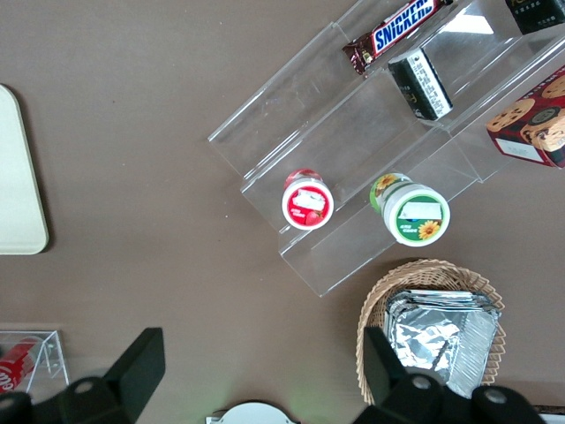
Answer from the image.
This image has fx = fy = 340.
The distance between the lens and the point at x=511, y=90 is 35.0 cm.
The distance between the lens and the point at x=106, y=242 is 55.9 cm.
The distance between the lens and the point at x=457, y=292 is 50.7 cm.
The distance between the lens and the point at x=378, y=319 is 54.7 cm.
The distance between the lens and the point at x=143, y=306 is 59.5 cm.
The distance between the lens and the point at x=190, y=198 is 53.7 cm.
